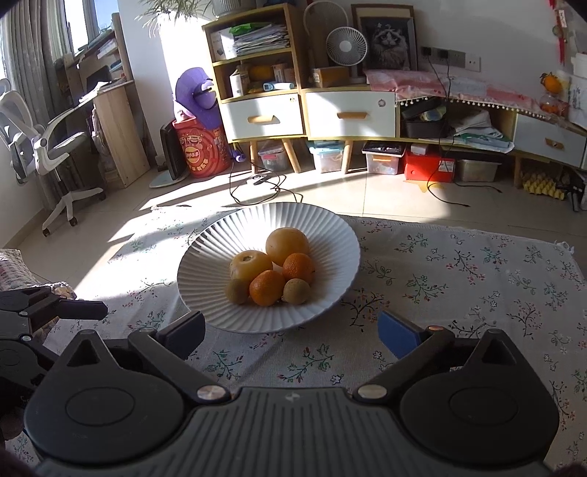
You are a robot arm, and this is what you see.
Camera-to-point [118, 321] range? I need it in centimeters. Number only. 29.1
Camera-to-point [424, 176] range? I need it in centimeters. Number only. 105.0
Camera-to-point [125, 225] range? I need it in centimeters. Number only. 116.5
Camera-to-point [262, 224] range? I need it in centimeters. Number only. 37.0
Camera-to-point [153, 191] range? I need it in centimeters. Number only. 140.6
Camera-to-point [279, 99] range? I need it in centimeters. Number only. 100.4
